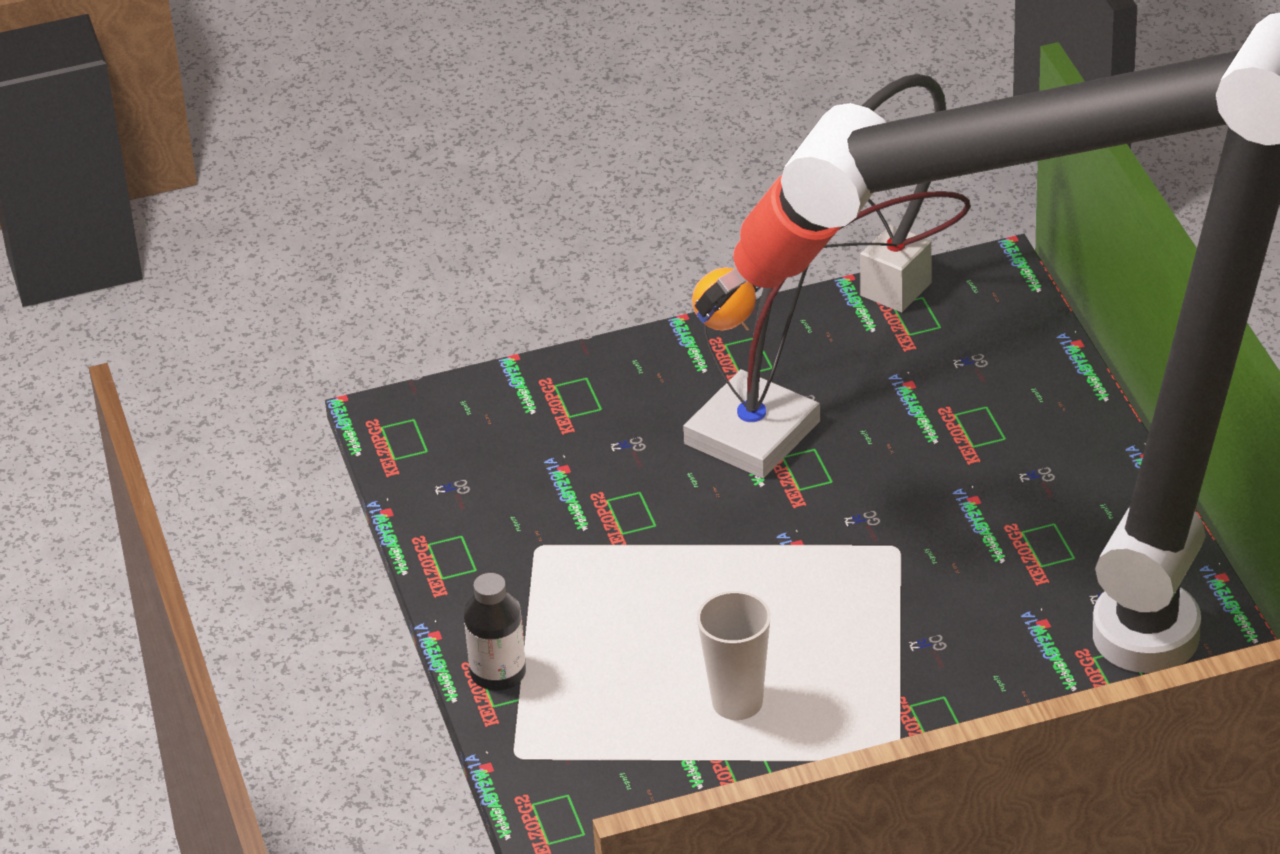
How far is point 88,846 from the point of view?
176.55 inches

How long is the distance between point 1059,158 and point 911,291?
0.210 m

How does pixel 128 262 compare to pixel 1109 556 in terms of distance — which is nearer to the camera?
pixel 1109 556

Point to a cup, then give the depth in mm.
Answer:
(735, 651), 3677 mm

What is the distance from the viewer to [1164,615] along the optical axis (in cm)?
375.2

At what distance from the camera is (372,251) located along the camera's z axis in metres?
5.264

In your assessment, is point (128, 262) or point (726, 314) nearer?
point (726, 314)

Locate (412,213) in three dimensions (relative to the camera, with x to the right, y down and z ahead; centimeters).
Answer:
(-30.8, -28.9, 532.1)

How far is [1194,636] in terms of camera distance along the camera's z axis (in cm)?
376.8

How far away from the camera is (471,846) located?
14.623ft

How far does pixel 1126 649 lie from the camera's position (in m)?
3.756

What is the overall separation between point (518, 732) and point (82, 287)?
1659 millimetres

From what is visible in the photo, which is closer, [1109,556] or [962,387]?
[1109,556]

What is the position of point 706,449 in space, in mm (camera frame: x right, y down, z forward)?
(68, 23, 4030)

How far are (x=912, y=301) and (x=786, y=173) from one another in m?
0.678

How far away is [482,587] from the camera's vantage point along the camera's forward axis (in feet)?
12.255

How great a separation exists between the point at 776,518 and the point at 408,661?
0.854 m

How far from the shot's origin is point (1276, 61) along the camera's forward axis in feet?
10.709
